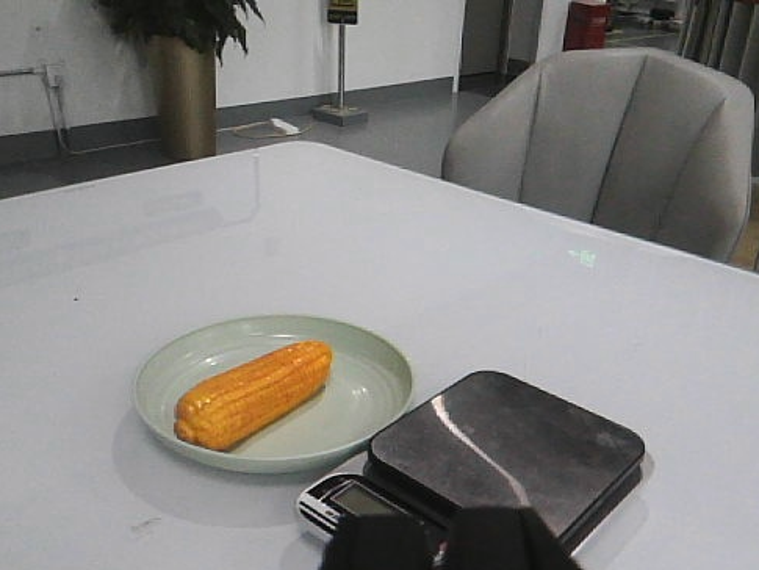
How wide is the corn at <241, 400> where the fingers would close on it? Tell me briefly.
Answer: About 4.4 cm, judging by the image.
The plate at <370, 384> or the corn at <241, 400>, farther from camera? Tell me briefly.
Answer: My answer is the plate.
